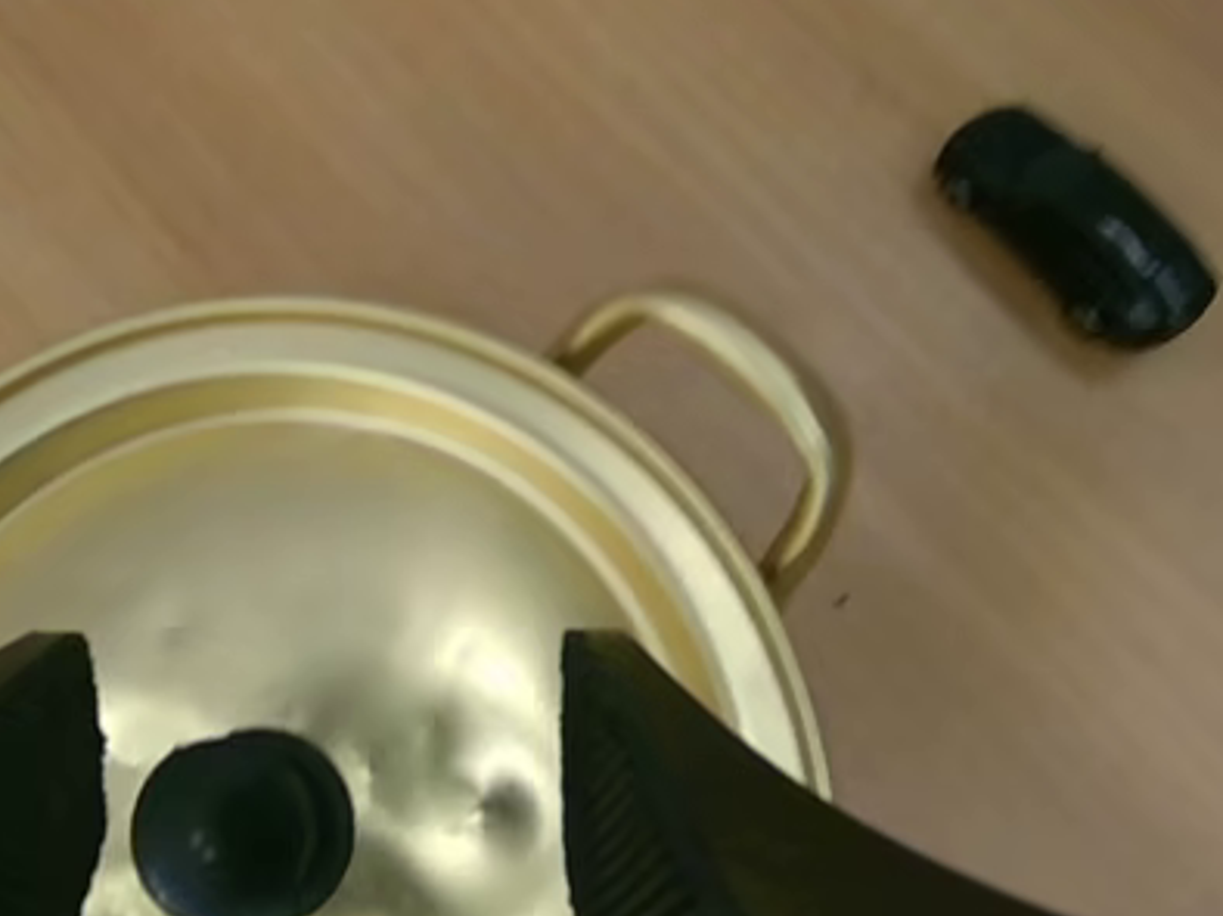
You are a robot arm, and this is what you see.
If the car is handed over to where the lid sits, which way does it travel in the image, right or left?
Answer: left
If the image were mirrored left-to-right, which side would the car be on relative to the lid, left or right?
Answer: left
